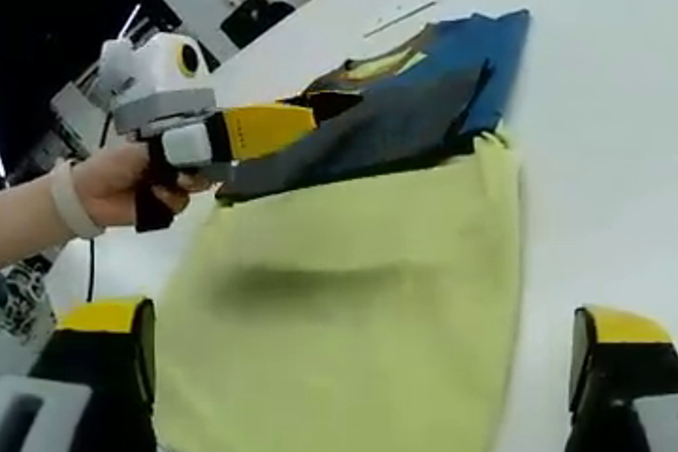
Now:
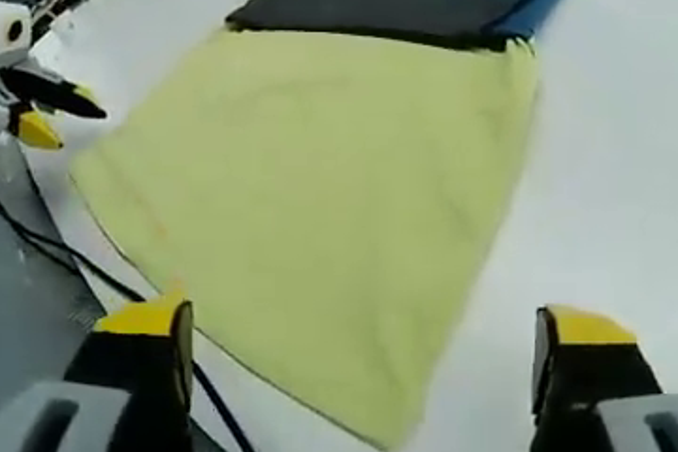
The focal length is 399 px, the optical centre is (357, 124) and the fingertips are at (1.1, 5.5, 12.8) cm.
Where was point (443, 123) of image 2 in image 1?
[428, 261]
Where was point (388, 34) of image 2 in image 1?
[361, 173]
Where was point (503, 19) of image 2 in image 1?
[466, 113]
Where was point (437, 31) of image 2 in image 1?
[405, 152]
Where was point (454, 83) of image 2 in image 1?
[432, 207]
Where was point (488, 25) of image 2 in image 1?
[452, 127]
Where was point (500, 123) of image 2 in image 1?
[486, 237]
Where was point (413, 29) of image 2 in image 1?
[381, 159]
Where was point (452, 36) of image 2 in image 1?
[420, 154]
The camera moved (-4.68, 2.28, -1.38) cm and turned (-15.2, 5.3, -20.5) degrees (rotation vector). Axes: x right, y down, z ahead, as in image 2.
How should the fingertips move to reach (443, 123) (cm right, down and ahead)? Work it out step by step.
In image 1: (428, 261)
Lens distortion: small
With the camera's turn undone = (428, 261) rotated by (15.2, -5.3, 20.5) degrees = (357, 160)
Disparity in x = 357 − 443 = -86 px
Pixels from centre = 357 − 357 = 0 px
Depth = (focal length × move right − pixels from centre × move ahead) ÷ disparity = (399 × (-4.68) − 0 × (-1.38)) ÷ (-86) = (-1867.32 − 0) ÷ (-86) = -1867.32 ÷ (-86) = 21.7 cm
Right of the camera = (x − centre x) × depth ÷ focal length = (443 − 357) × 21.7 ÷ 399 = 4.7 cm
Down from the camera = (y − centre y) × depth ÷ focal length = (123 − 124) × 21.7 ÷ 399 = -0.1 cm
Offset = (right, down, depth) − fingertips = (4.7, -0.1, 21.7) − (1.1, 5.5, 12.8) = (3.6, -5.6, 8.9) cm
Between the fingers? no
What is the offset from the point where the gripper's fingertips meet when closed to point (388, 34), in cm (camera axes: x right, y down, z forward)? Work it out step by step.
In image 1: (361, 173)
Lens distortion: small
With the camera's turn undone = (361, 173) rotated by (15.2, -5.3, 20.5) degrees = (326, 60)
Disparity in x = 326 − 388 = -62 px
Pixels from centre = 326 − 357 = -31 px
Depth = (focal length × move right − pixels from centre × move ahead) ÷ disparity = (399 × (-4.68) − (-31) × (-1.38)) ÷ (-62) = (-1867.32 − 42.78) ÷ (-62) = -1910.1 ÷ (-62) = 30.8 cm
Right of the camera ≈ 2.5 cm
Down from the camera ≈ -7.1 cm
Offset = (right, down, depth) − fingertips = (2.5, -7.1, 30.8) − (1.1, 5.5, 12.8) = (1.4, -12.6, 18.0) cm
Between the fingers? no
